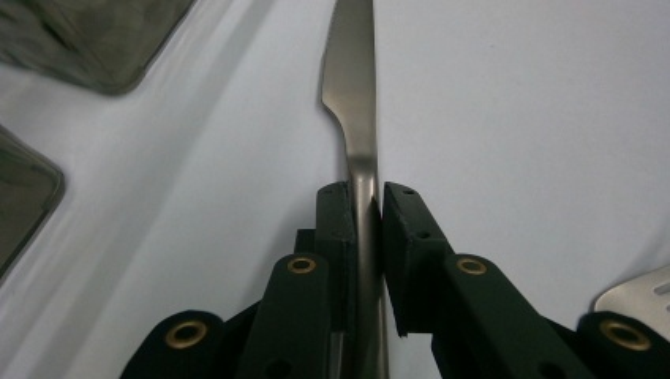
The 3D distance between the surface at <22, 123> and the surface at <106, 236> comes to 55 mm.
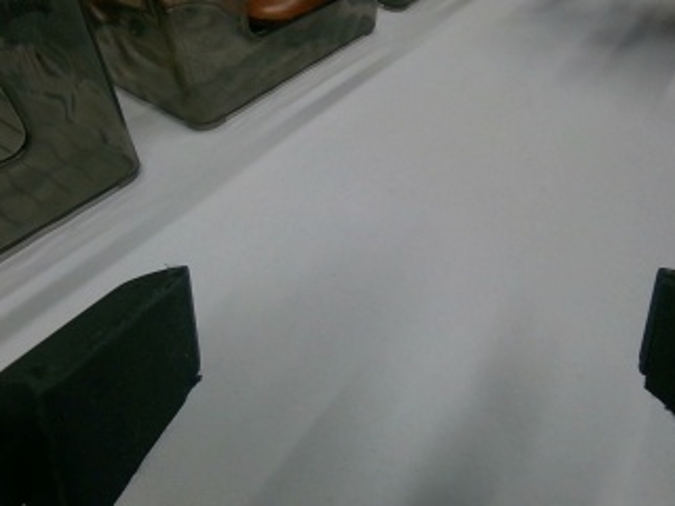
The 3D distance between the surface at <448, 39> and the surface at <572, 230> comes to 171 mm.
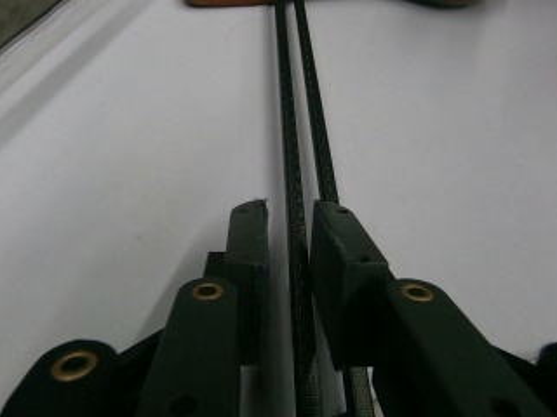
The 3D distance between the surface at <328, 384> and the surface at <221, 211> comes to 64 mm.
